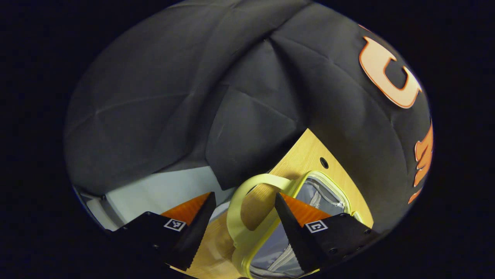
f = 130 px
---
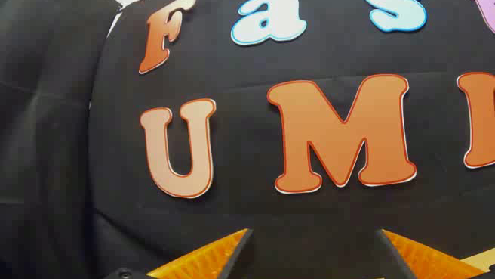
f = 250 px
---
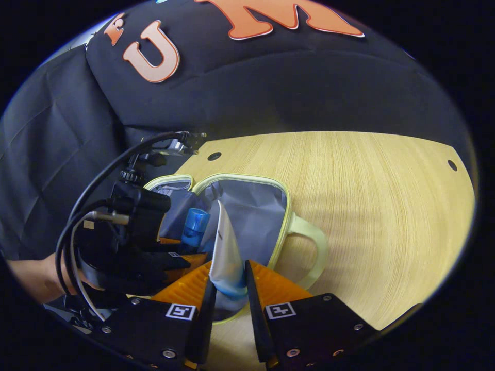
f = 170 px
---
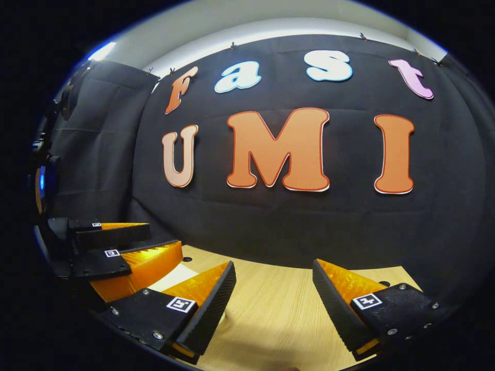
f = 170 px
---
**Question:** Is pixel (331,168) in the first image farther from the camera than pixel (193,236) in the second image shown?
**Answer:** No.

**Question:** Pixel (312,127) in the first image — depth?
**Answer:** Approximately 50.6 centimeters.

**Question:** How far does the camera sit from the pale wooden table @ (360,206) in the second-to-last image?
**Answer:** Approximately 26.5 centimeters.

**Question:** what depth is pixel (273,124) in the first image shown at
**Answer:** Approximately 58.5 centimeters.

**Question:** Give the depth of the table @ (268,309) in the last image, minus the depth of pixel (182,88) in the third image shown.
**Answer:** -10.3 centimeters.

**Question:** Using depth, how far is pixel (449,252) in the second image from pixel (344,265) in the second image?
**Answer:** Approximately 36.2 centimeters.

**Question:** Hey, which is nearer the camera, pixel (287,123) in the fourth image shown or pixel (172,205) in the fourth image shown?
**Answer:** Pixel (287,123) in the fourth image shown.

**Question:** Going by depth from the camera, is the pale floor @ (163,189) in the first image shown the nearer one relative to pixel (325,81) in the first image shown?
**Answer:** No.

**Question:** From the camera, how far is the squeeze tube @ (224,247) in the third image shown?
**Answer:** Approximately 10.6 centimeters.

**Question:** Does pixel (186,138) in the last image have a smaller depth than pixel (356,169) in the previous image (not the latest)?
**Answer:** No.

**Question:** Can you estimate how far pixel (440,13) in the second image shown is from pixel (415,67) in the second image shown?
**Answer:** Approximately 27.7 centimeters.

